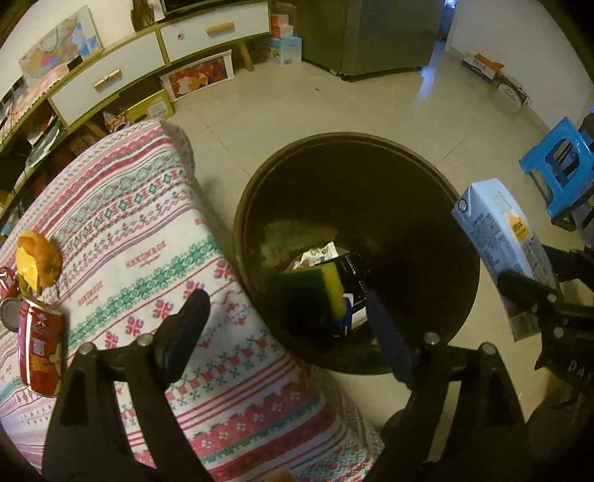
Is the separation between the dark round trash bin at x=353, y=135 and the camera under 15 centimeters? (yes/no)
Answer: No.
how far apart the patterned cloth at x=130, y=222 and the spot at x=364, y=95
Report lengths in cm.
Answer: 94.1 centimeters
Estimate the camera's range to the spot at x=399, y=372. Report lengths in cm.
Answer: It's roughly 6.5 centimeters from the lens.
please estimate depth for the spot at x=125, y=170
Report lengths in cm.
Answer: 19.1 centimeters or so.
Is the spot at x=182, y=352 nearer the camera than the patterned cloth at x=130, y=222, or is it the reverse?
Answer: The spot at x=182, y=352 is closer.
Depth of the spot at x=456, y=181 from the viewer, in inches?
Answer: About 24.1 inches from the camera.
